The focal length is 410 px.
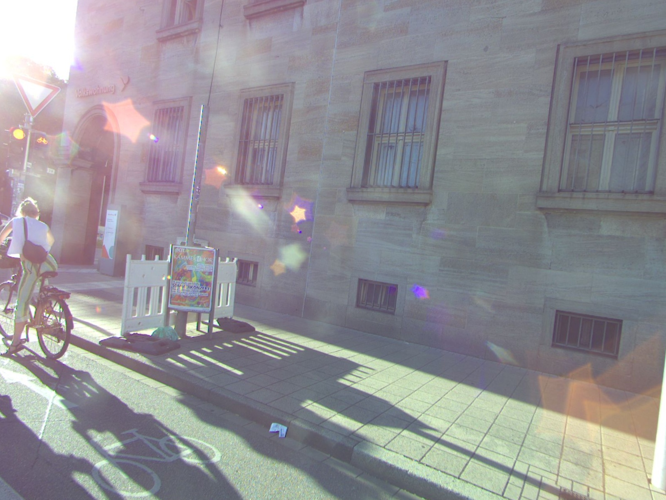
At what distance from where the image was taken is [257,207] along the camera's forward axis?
9269 mm

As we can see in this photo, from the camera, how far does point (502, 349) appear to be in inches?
248

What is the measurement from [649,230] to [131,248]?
462 inches

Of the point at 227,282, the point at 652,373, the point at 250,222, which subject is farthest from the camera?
the point at 250,222

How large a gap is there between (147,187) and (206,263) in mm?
6576

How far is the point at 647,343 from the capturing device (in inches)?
212

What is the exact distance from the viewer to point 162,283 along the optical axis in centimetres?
573

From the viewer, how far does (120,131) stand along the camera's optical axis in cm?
1241

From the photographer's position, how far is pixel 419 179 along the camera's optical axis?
299 inches

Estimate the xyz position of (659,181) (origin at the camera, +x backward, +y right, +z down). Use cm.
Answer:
(-543, 435, -87)

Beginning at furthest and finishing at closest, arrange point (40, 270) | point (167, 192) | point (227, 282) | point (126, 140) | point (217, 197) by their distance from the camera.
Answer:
point (126, 140), point (167, 192), point (217, 197), point (227, 282), point (40, 270)

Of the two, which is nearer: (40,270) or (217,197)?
(40,270)

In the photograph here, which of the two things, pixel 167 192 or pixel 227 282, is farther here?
pixel 167 192

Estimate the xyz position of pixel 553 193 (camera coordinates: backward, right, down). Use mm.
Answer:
(-6090, 3282, -814)

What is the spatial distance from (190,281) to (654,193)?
644cm

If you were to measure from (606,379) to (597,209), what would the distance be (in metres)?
2.26

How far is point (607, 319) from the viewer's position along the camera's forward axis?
228 inches

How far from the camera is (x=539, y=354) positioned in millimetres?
6011

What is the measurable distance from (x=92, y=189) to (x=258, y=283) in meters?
9.20

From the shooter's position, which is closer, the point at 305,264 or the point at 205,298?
the point at 205,298

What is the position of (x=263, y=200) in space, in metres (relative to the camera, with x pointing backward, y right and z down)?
(-9.15, -1.54, -1.06)

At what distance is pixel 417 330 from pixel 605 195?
3.45 m

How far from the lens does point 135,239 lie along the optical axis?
11.6 metres
